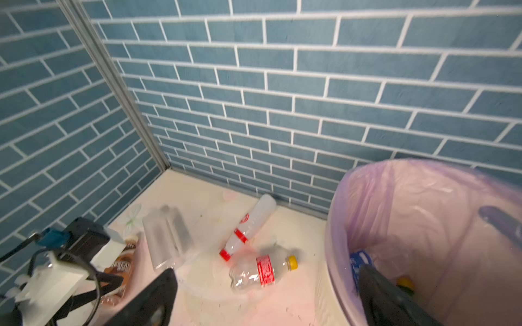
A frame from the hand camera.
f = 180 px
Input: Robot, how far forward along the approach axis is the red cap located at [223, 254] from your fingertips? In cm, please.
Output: Roughly 28.7 centimeters ahead of the tips.
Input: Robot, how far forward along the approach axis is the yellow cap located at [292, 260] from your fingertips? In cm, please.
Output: Roughly 25.6 centimeters ahead of the tips.
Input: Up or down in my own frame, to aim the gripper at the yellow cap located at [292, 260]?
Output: Move the gripper down.
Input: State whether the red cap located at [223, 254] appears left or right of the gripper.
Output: Confirmed: left.
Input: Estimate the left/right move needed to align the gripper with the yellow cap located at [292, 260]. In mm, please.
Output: Close to 71 millimeters right.
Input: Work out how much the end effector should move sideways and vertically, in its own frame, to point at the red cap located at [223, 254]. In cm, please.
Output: Go 11.1 centimeters left and 32.8 centimeters down.
